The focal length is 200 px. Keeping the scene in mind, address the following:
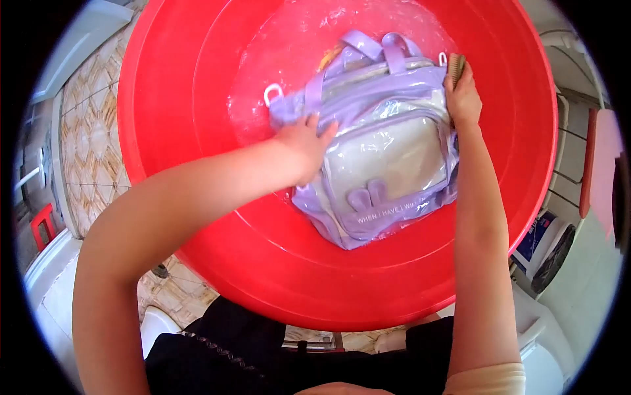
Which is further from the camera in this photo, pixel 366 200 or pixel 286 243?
pixel 366 200

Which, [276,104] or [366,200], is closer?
[276,104]

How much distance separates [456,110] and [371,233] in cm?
30.2

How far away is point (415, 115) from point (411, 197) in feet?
0.53

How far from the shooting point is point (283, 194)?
38.4cm

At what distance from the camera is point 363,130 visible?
0.33 metres

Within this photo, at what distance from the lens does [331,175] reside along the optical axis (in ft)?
1.20

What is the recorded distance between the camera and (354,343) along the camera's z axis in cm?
68.5

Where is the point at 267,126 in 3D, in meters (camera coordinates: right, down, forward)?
(-0.095, -0.135, 0.326)

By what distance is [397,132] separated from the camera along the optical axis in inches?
13.41

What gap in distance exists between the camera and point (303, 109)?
1.077 ft

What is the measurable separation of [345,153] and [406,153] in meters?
0.13

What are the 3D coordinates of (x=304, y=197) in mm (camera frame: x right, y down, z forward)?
(-31, -13, 378)

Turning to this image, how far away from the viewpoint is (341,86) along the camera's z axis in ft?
1.01

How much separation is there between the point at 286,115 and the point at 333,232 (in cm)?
22.8

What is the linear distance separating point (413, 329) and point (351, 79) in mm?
482

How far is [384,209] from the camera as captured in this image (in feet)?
1.29

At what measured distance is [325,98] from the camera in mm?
323

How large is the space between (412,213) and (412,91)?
24.6 centimetres

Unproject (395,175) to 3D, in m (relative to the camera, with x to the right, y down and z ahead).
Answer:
(0.154, -0.060, 0.399)
